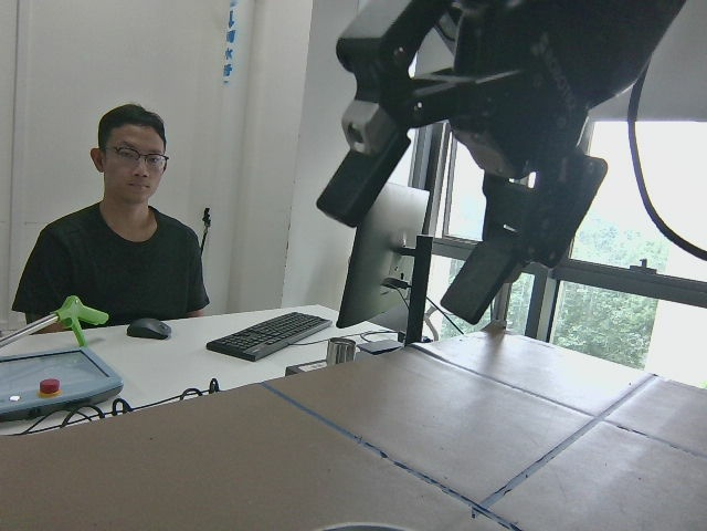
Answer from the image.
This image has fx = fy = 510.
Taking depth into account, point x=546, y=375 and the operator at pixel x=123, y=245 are 113.9 centimetres apart.
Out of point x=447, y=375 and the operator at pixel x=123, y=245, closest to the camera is point x=447, y=375.
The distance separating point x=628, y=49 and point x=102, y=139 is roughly 138.5 centimetres.
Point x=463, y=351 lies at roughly 115.6 centimetres from the camera.
